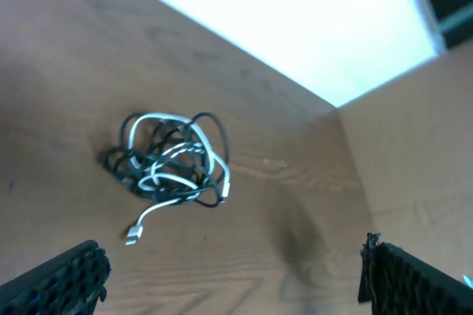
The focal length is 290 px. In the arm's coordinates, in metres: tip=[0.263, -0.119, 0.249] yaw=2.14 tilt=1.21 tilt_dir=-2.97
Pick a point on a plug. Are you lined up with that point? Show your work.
Plug: at (136, 230)
Going straight down, the gripper lands at: (25, 307)
Gap right in the image ≈ 0.081 m
Gap up in the image ≈ 0.088 m
Image right, in the arm's axes = (cos(yaw), sin(yaw)) = (cos(2.14), sin(2.14)) = (-0.539, 0.842)
Image up, in the arm's axes = (-sin(yaw), cos(yaw)) = (-0.842, -0.539)
Move = gap right × image right + gap up × image up = 0.081 × (-0.539, 0.842) + 0.088 × (-0.842, -0.539) = (-0.118, 0.021) m
New position = tip + move = (0.263, -0.119) + (-0.118, 0.021) = (0.145, -0.098) m
Length of the move = √((-0.118)² + 0.021²) = 0.120 m
Lined up (within 0.02 m)? 0.120 ≥ 0.02, so no
